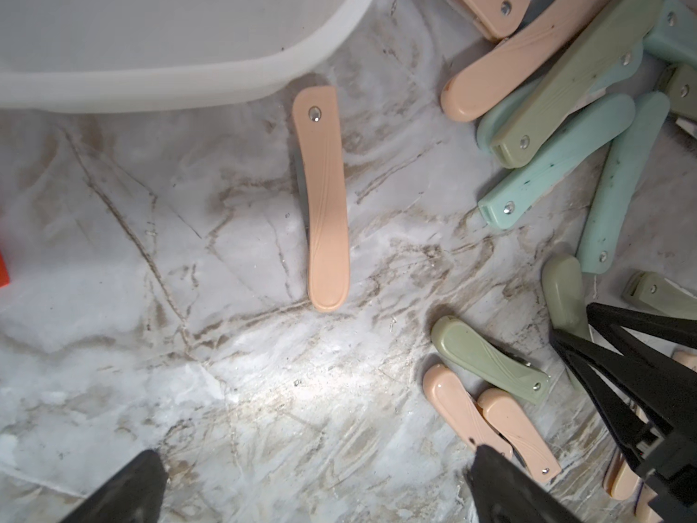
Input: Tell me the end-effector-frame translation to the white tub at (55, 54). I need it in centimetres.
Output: 10.3 left / 10.9 up / 8.7 forward
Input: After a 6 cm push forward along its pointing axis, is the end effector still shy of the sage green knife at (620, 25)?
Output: Yes
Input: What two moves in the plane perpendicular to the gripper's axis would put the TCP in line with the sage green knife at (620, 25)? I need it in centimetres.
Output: 14.3 right / 12.4 up
